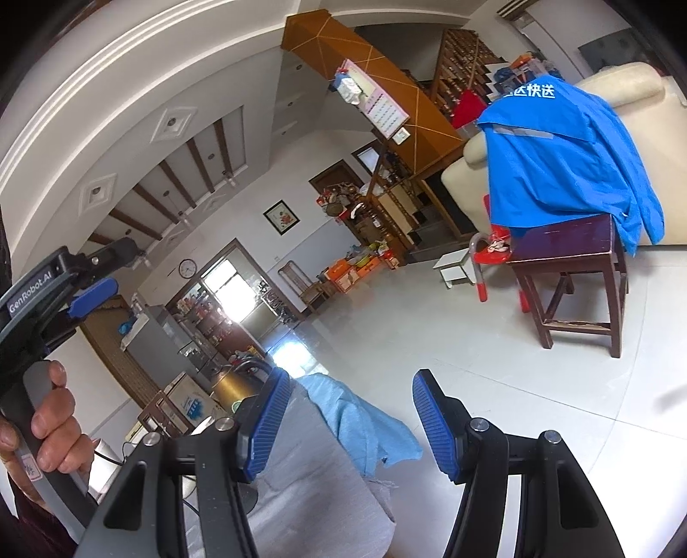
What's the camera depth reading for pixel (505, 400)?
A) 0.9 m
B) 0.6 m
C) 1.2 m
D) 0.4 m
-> A)
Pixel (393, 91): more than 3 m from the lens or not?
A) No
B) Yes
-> A)
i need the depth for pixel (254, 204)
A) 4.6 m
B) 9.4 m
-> A)
